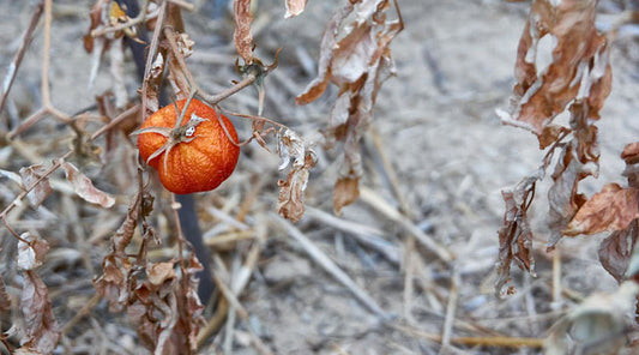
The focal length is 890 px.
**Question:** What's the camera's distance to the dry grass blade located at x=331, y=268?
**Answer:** ~66.4 centimeters

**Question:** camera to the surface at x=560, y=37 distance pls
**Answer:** ~40.5 centimeters

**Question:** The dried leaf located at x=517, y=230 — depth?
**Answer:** ~47.0 centimeters

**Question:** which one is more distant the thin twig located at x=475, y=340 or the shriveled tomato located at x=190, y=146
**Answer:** the thin twig

